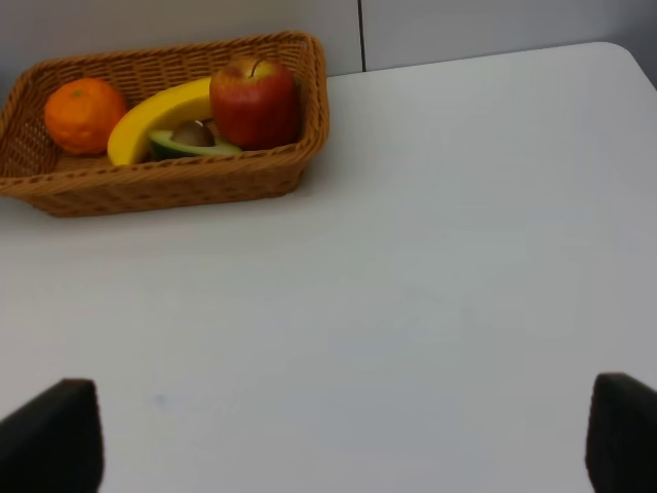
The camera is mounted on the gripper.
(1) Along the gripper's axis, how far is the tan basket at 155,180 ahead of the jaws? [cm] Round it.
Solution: Approximately 37 cm.
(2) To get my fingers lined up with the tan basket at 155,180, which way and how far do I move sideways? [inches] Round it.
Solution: Close to 5 in left.
